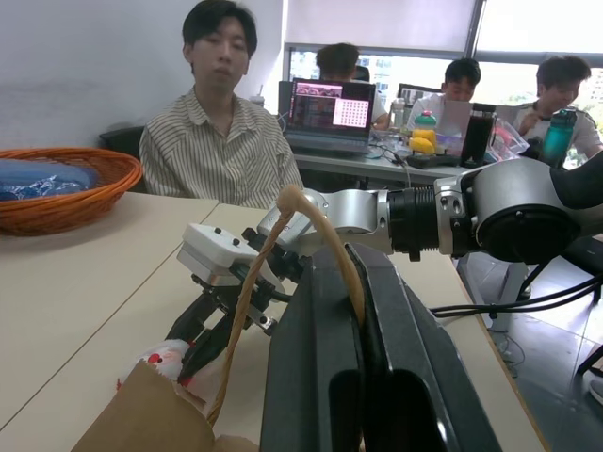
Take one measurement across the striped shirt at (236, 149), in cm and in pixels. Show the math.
Physical span ≈ 39.1 cm
Edge pixels: (143, 137), (293, 157)
Apparent span = √((293 - 143)² + (157 - 137)²) = 151 px
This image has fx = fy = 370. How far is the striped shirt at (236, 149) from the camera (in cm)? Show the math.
Depth = focal length · physical span / apparent span = 370 · 39.1 / 151 = 95.8 cm
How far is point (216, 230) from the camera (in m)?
0.299
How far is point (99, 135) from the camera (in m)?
0.950
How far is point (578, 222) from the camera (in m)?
0.262
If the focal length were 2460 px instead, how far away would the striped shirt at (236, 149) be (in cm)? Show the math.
Depth = focal length · physical span / apparent span = 2460 · 39.1 / 151 = 637.0 cm
